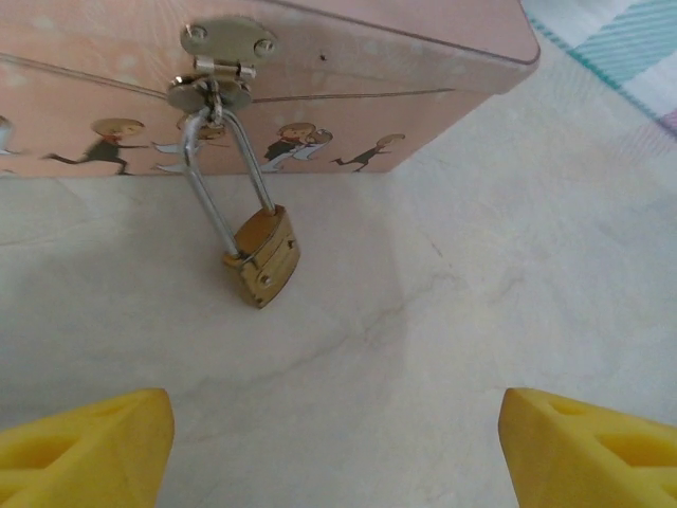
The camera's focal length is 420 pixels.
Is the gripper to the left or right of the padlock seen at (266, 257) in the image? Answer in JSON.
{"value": "right"}
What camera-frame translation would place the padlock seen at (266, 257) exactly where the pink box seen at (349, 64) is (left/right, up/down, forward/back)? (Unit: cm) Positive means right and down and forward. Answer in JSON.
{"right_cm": 2.8, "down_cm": -5.4, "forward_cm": -2.7}
